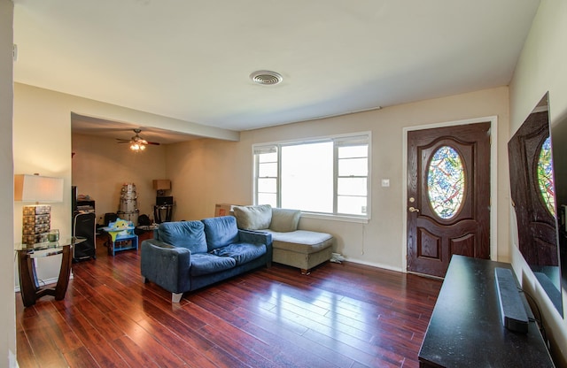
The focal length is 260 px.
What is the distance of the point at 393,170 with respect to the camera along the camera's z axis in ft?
12.7

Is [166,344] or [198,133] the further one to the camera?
[198,133]

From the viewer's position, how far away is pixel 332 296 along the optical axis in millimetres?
3025

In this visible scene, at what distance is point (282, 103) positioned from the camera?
379 centimetres

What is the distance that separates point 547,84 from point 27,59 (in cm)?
410

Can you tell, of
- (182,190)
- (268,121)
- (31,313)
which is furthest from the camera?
(182,190)

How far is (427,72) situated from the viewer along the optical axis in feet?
8.77

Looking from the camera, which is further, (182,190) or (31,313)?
(182,190)

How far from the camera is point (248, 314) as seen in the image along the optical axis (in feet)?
8.55

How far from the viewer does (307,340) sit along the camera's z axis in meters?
2.19

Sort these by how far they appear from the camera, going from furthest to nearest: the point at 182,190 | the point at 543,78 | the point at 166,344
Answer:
the point at 182,190, the point at 166,344, the point at 543,78

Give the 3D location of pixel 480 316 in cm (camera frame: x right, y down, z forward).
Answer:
(113, 76, 148)

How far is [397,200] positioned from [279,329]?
8.34 feet

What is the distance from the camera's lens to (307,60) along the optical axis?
2.44m

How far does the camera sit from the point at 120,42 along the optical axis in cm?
213

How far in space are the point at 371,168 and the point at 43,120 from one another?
15.0 ft

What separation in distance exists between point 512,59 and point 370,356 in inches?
115

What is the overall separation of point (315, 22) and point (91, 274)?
428 cm

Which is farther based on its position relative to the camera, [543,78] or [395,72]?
[395,72]

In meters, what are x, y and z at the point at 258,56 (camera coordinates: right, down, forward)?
(-0.23, -1.17, 2.35)

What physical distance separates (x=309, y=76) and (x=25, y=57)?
8.93 feet

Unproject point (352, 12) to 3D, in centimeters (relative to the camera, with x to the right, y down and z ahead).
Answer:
(47, -116, 175)

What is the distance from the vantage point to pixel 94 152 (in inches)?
263
